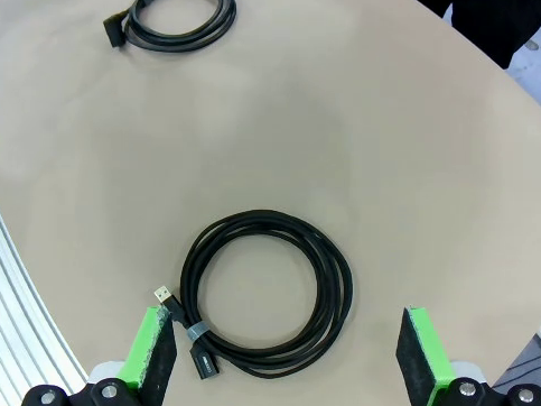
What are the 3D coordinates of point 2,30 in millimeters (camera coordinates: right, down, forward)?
(-447, -290, 534)

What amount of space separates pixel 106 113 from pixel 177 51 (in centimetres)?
11.5

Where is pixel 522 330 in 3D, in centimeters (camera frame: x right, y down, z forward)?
(25.6, 12.8, 34.4)

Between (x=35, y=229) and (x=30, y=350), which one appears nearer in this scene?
(x=35, y=229)

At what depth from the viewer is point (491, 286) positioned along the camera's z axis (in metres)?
0.362

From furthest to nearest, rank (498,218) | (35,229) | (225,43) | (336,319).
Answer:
(225,43), (35,229), (498,218), (336,319)

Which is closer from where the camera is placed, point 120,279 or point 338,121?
point 120,279

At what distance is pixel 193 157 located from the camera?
426 mm

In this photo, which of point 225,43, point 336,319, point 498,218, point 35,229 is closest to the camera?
point 336,319

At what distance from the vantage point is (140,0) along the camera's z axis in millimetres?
499

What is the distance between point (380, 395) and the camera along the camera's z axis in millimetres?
336

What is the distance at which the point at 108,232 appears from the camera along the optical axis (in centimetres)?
40.4

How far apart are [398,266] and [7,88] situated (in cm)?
56.3

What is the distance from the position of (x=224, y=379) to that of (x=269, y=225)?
0.151m

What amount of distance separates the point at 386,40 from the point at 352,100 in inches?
4.16

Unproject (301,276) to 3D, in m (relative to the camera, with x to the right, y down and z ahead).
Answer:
(0.029, 0.069, 0.378)

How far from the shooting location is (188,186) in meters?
0.415

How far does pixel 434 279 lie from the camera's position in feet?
1.208

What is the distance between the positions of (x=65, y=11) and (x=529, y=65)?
1794 millimetres

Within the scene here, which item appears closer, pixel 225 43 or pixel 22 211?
pixel 22 211

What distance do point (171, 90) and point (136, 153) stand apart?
0.088 metres

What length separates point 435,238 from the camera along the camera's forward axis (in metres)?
0.382

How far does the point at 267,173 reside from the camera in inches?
16.33
